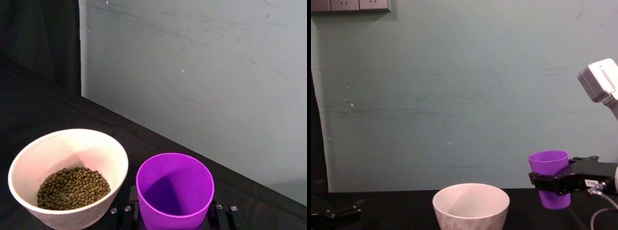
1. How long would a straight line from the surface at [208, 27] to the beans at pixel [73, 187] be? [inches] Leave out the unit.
21.6
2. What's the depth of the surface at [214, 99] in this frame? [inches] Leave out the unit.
26.9
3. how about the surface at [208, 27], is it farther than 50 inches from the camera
No.
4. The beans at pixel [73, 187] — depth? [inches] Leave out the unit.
11.0
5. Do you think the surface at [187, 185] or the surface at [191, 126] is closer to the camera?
surface at [187, 185]
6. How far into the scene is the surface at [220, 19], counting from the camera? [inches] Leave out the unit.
22.4
